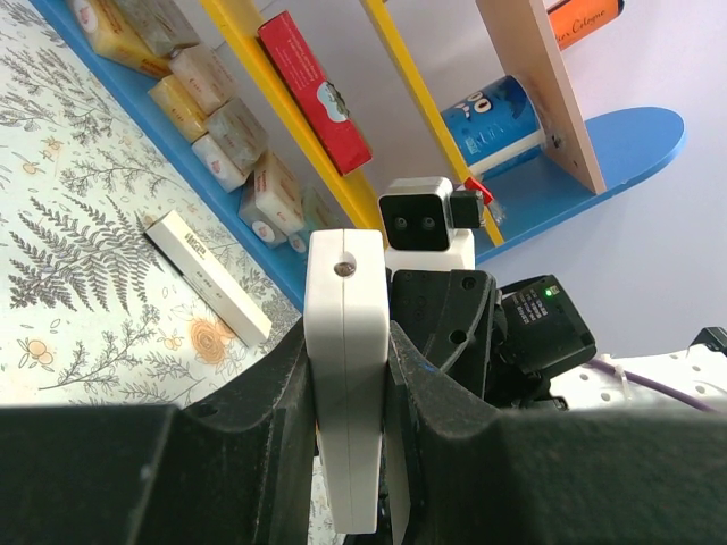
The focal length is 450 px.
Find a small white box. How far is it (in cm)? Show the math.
Position in the image: (170, 233)
Endpoints: (159, 220), (263, 341)
Size in the image = √((263 − 159)² + (341 − 220)²) = 160 px
Physical size ≈ 15.2 cm
Distance = focal length × physical size / size in the image = 450 × 15.2 / 160 = 42.8 cm
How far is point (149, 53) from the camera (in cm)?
48.1
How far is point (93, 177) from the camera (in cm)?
36.9
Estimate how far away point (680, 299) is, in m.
0.693
